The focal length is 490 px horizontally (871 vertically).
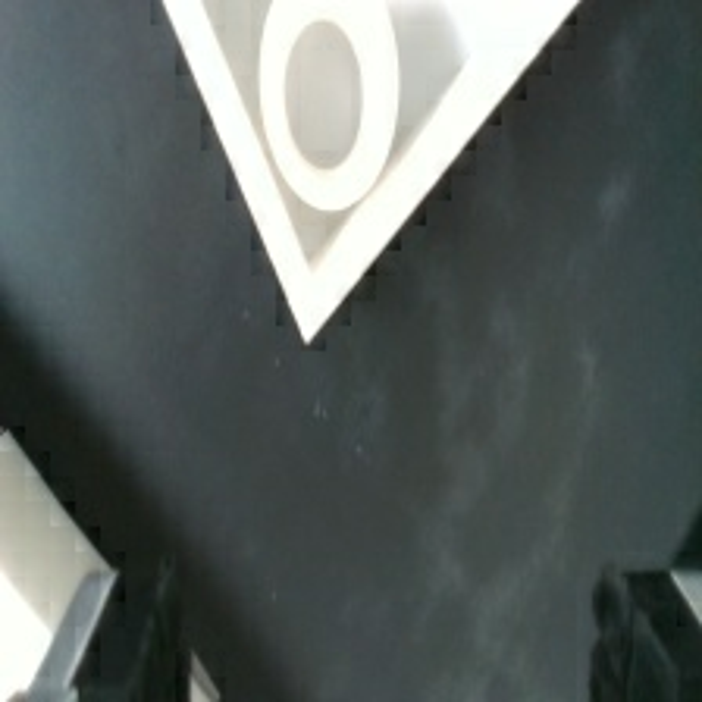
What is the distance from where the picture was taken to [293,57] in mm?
134

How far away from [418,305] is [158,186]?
0.256 feet

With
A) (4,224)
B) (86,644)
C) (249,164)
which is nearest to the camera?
(86,644)

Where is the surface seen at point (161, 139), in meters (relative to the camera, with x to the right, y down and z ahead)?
(-0.054, -0.032, 0.138)

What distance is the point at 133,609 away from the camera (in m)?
0.073

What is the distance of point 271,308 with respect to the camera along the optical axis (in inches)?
5.76

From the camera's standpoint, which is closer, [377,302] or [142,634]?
[142,634]

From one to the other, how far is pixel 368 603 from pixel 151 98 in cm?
10.6

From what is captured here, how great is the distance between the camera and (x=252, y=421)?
149mm

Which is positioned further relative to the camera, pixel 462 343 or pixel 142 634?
pixel 462 343

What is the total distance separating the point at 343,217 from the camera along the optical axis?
0.457ft

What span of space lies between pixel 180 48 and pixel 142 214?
0.028 m

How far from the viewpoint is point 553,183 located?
155 mm

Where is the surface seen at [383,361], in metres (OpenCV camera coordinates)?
(0.009, 0.003, 0.153)

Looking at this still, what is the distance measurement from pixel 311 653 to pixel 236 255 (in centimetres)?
7.4

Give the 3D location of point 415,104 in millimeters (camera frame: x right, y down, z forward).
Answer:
(17, -39, 144)

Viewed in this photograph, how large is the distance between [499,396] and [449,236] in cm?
3.4

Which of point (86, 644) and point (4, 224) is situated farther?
point (4, 224)

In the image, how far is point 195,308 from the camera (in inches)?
5.64

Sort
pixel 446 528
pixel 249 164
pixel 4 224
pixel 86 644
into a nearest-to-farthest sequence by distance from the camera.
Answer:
pixel 86 644, pixel 249 164, pixel 4 224, pixel 446 528

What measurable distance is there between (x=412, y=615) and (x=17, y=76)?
0.144 m

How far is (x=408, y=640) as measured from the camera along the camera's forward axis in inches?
6.39

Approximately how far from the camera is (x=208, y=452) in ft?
0.485
